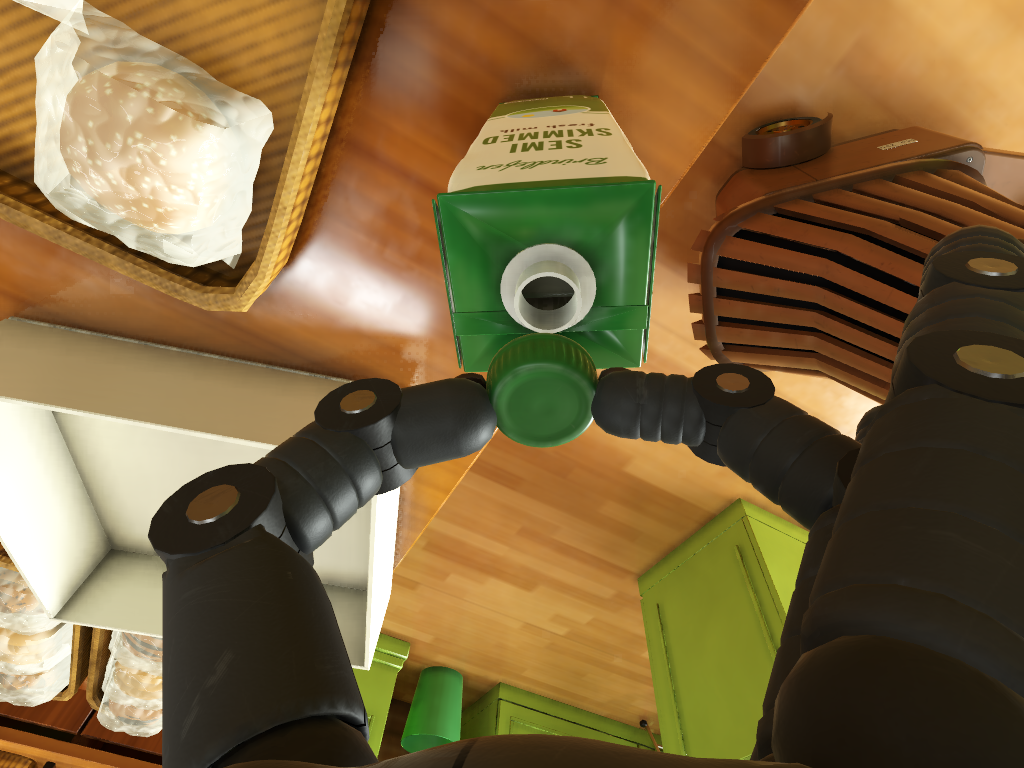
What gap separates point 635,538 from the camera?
1.725m

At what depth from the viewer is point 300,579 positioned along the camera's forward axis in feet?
0.261

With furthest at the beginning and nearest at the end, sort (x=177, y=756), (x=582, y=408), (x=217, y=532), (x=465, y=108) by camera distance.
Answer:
(x=465, y=108) → (x=582, y=408) → (x=217, y=532) → (x=177, y=756)

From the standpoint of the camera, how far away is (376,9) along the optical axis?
1.027 feet

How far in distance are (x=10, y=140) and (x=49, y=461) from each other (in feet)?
1.053

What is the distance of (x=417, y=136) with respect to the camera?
35.3cm

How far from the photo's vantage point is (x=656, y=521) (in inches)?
65.74

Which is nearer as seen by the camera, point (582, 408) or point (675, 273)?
point (582, 408)

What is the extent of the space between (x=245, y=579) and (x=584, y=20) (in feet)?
1.153

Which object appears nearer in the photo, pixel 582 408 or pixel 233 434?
pixel 582 408

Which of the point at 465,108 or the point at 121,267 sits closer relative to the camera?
the point at 465,108

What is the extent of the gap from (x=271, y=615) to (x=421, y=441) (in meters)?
0.046

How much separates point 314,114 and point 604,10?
184mm

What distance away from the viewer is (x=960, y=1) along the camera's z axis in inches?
34.24

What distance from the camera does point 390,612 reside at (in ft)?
6.847

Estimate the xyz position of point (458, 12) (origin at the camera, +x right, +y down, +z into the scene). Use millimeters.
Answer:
(-33, -226, 311)

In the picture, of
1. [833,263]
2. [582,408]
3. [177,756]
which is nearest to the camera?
[177,756]

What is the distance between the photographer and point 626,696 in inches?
93.43

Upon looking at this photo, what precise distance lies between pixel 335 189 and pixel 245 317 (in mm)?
150

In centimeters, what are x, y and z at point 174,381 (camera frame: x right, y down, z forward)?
(-28.4, -0.2, 43.0)

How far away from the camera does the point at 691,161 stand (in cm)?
35.1

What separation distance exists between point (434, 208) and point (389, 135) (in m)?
0.234

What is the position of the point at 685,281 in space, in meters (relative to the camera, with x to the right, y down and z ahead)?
(0.403, -0.238, 1.189)
